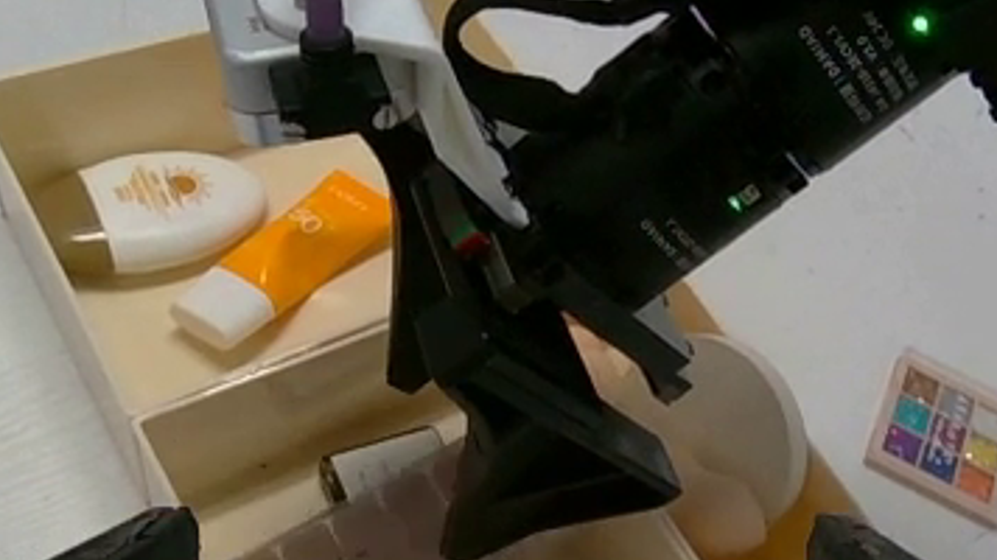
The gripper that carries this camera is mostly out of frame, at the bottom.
<question>At what distance from the camera does the multicoloured palette @ (953, 435) appear (centimeters)? Return JSON.</question>
<answer>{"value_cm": 53.0}</answer>
<question>How far to go forward till I'm level with the orange tube @ (337, 225) (centimeters)? Return JSON.</question>
<answer>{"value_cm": 29.1}</answer>
<question>What's the sideways correction so the jaws line up with the orange tube @ (337, 225) (centimeters)? Return JSON. Positive means left.</question>
<answer>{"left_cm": 8.5}</answer>
